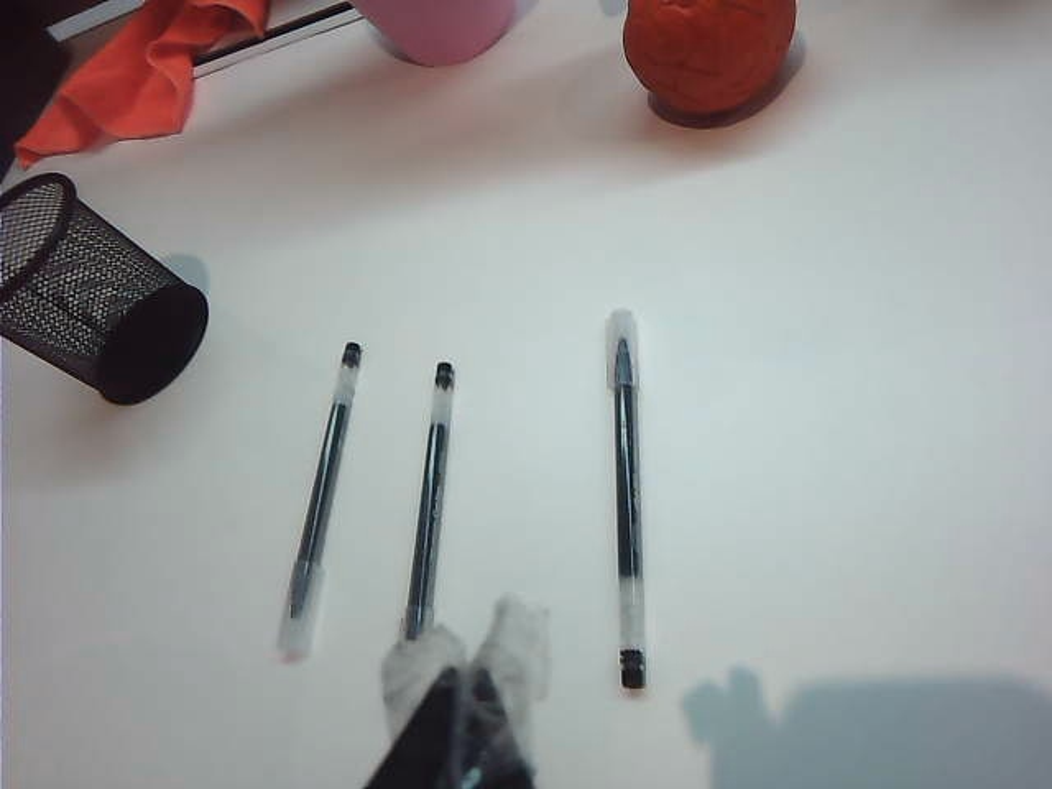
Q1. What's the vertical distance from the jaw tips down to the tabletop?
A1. 16.7 cm

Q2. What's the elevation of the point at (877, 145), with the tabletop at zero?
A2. 0.0 cm

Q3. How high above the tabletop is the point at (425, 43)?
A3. 2.0 cm

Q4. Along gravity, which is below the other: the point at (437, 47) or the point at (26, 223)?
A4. the point at (437, 47)

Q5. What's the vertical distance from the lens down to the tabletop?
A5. 25.7 cm

